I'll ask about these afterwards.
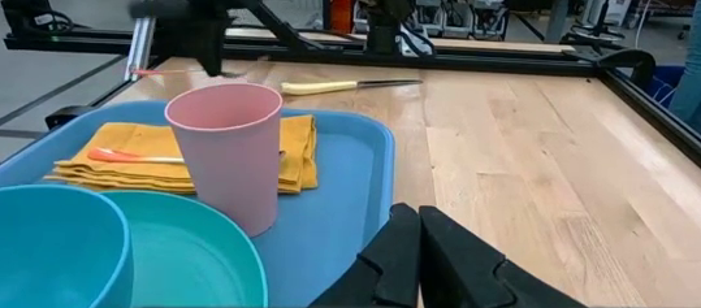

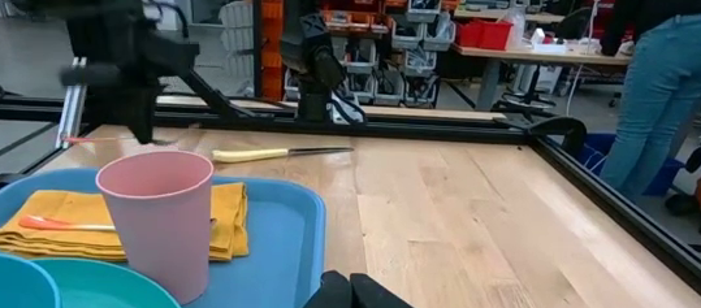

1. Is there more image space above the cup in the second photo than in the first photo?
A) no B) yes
B
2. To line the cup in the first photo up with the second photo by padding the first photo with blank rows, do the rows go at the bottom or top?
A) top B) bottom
A
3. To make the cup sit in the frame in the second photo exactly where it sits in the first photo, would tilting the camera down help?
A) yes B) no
A
